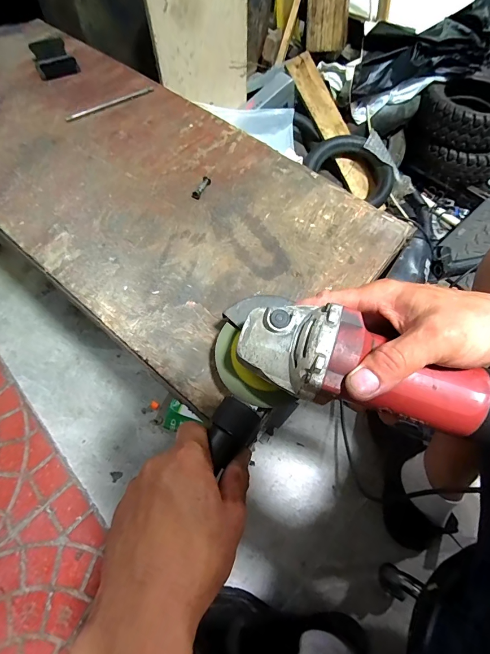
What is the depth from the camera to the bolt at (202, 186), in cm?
43.6
